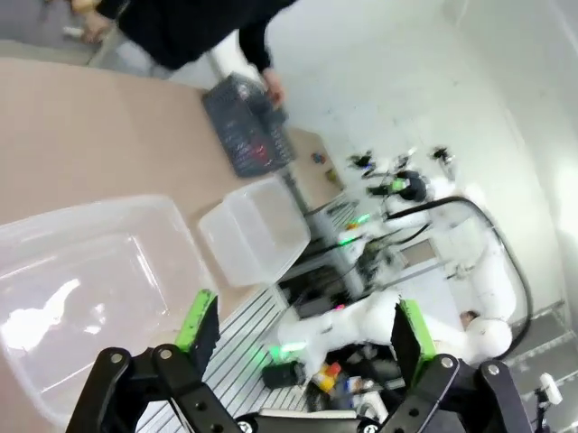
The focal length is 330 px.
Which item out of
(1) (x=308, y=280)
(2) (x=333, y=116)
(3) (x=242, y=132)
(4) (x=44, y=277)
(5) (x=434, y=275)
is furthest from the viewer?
(2) (x=333, y=116)

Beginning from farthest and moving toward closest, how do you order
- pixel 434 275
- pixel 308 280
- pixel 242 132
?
pixel 308 280 > pixel 434 275 > pixel 242 132

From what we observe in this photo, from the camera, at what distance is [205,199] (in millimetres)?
748

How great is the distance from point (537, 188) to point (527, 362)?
1.670 metres

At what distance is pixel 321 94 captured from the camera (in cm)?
298.7

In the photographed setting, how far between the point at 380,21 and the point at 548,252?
271.0cm

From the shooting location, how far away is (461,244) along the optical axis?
2834 millimetres

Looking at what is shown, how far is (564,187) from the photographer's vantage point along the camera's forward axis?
75.79 inches

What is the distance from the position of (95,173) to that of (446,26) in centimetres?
311.0

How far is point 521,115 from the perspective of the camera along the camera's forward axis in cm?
216.2

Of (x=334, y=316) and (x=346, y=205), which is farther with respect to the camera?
(x=346, y=205)

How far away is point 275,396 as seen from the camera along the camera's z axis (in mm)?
864

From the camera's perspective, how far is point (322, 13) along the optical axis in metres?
2.213

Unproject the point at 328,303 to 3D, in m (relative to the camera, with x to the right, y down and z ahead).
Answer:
(0.262, 0.548, 2.122)

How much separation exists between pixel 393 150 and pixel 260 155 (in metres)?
2.307

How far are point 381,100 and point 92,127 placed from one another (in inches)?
108.70

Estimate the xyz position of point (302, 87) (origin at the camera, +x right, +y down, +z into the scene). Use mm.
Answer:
(129, -1316, 3029)

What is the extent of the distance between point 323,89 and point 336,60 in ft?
1.028

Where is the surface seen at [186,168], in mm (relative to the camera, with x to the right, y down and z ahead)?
(-238, -123, 731)

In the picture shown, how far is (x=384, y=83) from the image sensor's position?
2.755 metres

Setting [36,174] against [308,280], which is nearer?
[36,174]

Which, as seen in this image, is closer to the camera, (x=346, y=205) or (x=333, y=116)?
(x=346, y=205)

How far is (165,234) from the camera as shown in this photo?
1.917 feet
